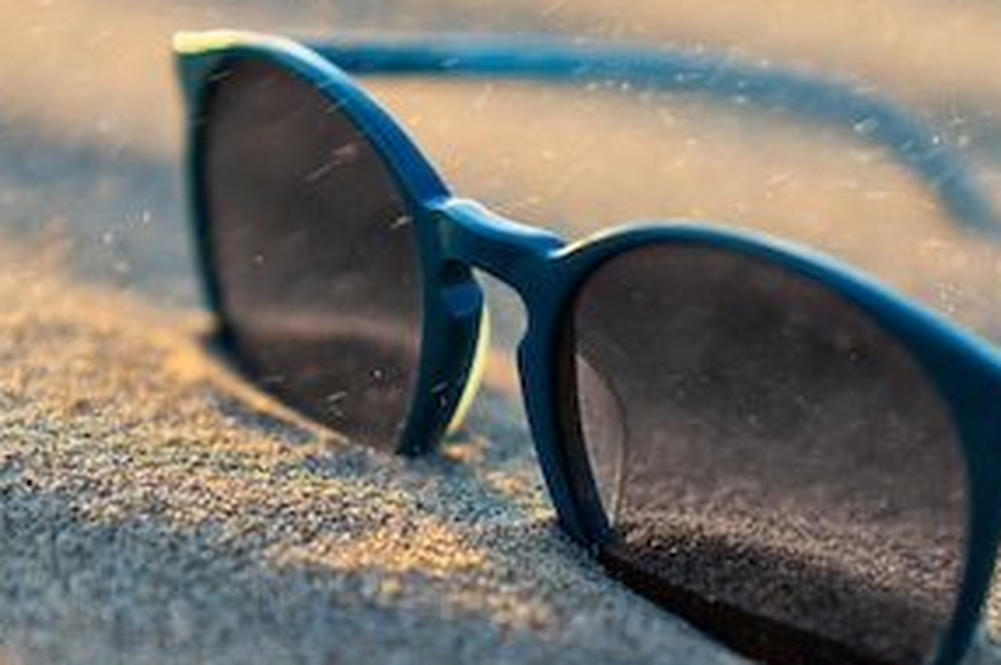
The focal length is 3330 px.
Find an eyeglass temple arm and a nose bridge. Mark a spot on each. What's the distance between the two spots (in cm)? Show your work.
Eyeglass temple arm: at (687, 82), depth ~ 52.9 cm
Nose bridge: at (495, 246), depth ~ 35.7 cm
Offset in the image plane ~ 4.6 cm
Depth offset = 52.9 - 35.7 = 17.2 cm
Straight-line distance = sqrt(offset in the image plane**2 + depth offset**2) = sqrt(4.6**2 + 17.2**2) = 17.8 cm
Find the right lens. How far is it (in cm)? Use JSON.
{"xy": [768, 460], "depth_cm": 33.6}
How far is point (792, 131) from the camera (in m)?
0.525
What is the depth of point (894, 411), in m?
0.322
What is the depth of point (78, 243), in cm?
46.8
